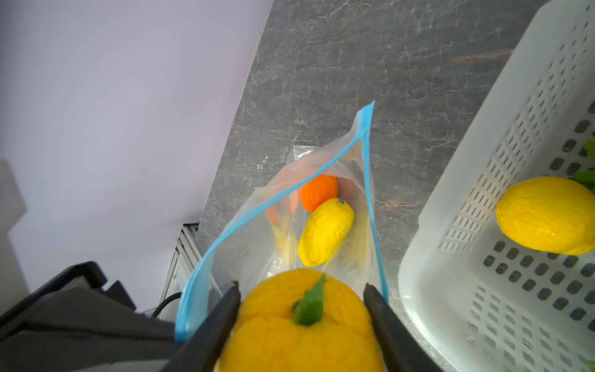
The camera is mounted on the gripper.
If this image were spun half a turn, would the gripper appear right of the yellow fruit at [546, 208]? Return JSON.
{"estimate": "yes"}
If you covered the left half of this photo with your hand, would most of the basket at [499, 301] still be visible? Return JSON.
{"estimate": "yes"}
